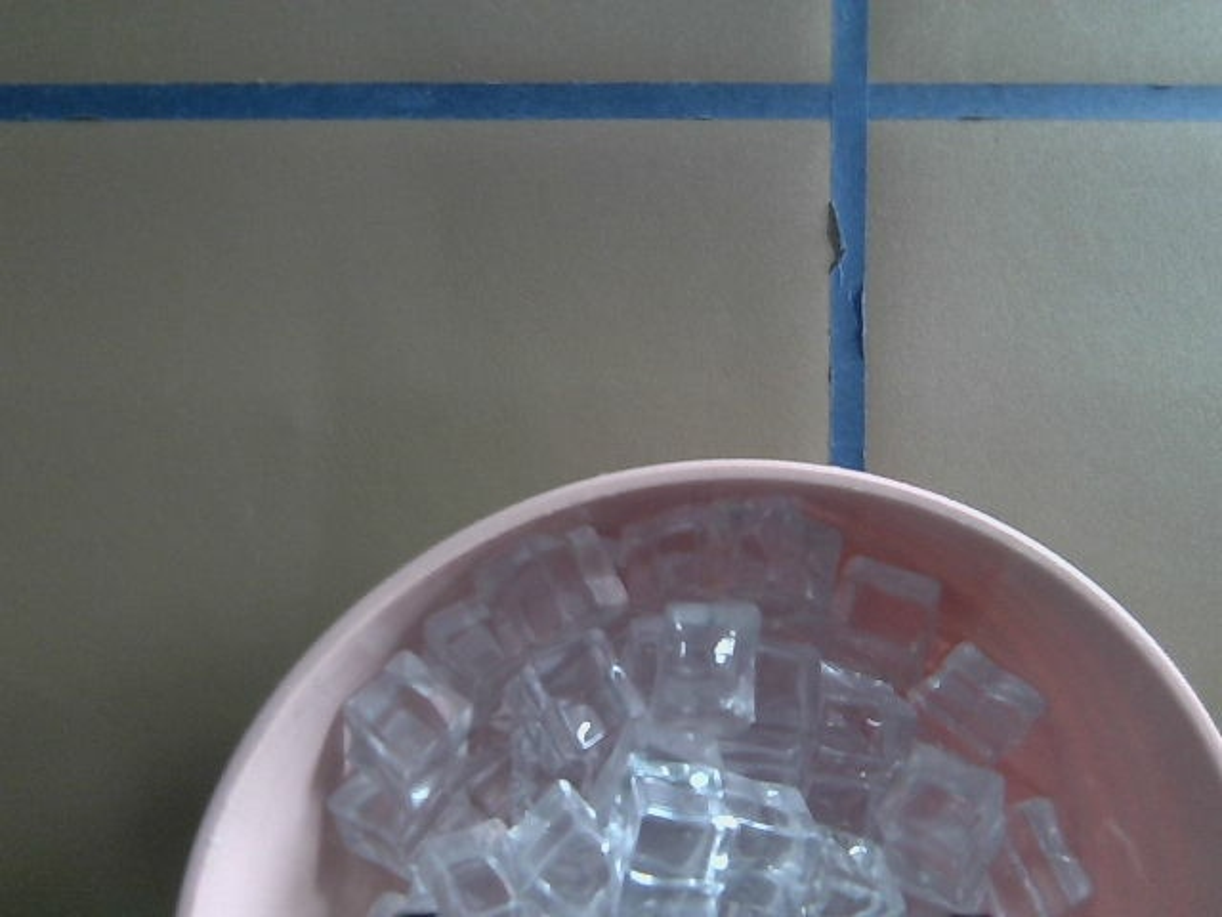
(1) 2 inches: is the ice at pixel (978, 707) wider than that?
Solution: No.
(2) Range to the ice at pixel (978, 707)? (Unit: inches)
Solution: 8.0 inches.
